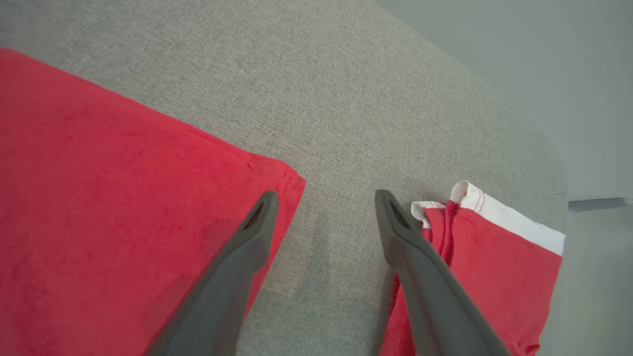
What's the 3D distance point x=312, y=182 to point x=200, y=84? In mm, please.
105
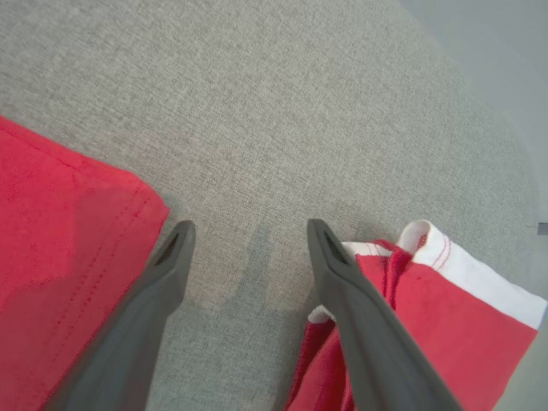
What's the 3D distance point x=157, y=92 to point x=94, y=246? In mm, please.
74
